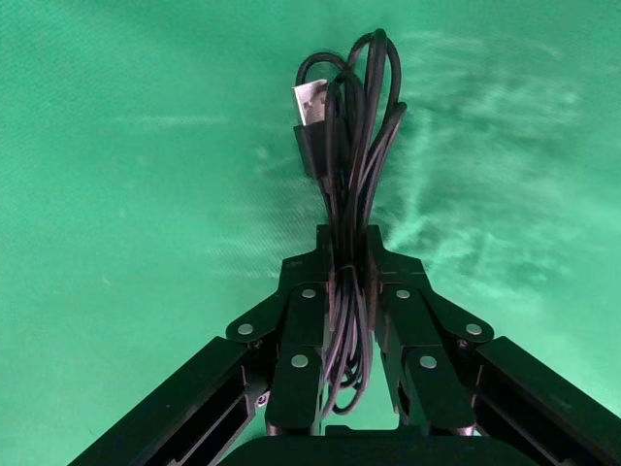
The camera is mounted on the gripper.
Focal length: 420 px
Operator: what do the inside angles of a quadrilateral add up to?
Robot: they add up to 360 degrees.
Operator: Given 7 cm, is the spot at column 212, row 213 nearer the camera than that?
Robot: No
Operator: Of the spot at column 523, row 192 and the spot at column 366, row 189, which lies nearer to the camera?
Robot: The spot at column 366, row 189
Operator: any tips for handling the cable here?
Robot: grip it gently and avoid sharp bends
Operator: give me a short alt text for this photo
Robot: gripper holding a bundled black usb cable
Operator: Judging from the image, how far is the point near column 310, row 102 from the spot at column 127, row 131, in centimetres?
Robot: About 6.8 cm
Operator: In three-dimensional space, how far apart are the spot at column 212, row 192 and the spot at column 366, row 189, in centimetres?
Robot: About 6.2 cm
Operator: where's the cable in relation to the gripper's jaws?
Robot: the bundled cable is held between the two black jaws.
